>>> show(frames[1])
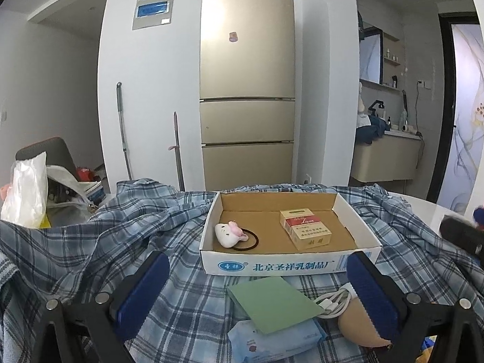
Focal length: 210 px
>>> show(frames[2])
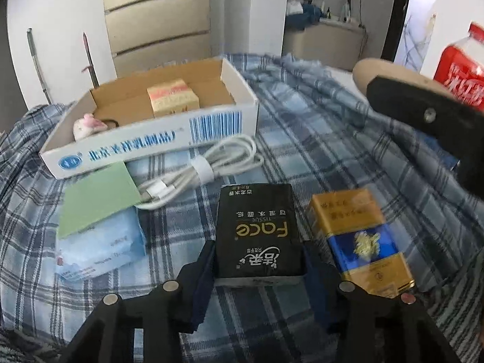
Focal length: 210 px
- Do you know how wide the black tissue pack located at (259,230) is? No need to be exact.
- ~2 inches
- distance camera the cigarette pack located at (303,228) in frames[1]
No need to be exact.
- ~13 inches
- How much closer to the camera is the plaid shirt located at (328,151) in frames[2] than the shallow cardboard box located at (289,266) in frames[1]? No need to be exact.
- 2 inches
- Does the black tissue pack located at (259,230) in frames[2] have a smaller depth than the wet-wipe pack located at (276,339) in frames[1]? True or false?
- true
